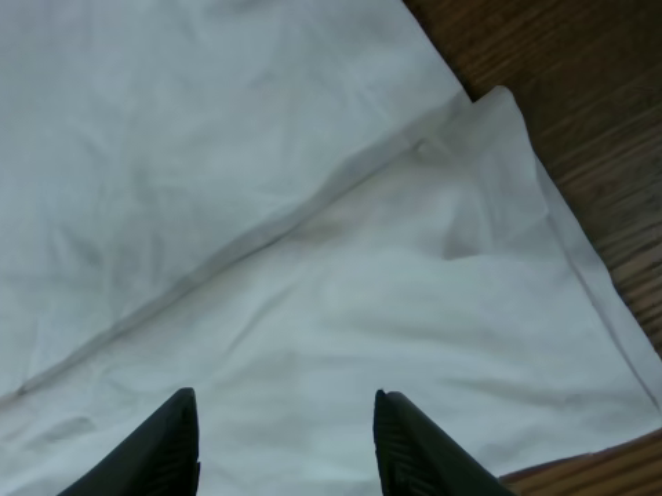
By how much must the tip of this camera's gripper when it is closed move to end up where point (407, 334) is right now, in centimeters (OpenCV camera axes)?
(3.6, -0.2, 7.6)

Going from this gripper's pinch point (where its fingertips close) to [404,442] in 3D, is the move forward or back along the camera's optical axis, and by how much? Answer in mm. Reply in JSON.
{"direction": "back", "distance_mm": 20}

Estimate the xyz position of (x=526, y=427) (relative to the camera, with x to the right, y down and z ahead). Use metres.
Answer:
(0.074, 0.069, 0.176)

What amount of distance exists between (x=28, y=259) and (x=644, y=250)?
234 mm

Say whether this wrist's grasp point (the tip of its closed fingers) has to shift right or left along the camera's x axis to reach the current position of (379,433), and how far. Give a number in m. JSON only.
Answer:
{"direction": "right", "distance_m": 0.017}

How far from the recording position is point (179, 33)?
5.91 inches

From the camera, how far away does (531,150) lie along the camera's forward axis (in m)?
0.148

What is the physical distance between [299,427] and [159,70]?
0.494 feet

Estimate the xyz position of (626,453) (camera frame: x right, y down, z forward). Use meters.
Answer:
(0.109, 0.076, 0.174)

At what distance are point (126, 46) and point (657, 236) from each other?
0.624 feet

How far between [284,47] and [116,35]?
0.061 meters

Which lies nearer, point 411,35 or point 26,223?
point 411,35

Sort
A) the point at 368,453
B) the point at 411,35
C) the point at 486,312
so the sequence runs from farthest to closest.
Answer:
the point at 368,453
the point at 486,312
the point at 411,35

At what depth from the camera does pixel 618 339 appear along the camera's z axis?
0.532ft

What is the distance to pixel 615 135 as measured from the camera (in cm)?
14.4

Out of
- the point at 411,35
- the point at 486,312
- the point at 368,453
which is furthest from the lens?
the point at 368,453

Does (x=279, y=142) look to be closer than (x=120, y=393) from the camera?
Yes

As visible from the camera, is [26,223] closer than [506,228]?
No

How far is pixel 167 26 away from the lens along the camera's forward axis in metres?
0.150

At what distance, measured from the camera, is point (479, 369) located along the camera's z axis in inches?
6.75

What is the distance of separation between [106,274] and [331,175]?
0.336 feet

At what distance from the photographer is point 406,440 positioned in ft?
0.241

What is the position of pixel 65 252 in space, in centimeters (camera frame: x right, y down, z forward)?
(-11.1, 0.2, 17.9)

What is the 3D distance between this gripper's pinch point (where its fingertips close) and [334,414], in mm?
96

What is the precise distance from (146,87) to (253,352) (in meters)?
0.109

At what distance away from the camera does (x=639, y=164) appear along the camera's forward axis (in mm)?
146

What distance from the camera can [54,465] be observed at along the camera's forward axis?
0.696ft
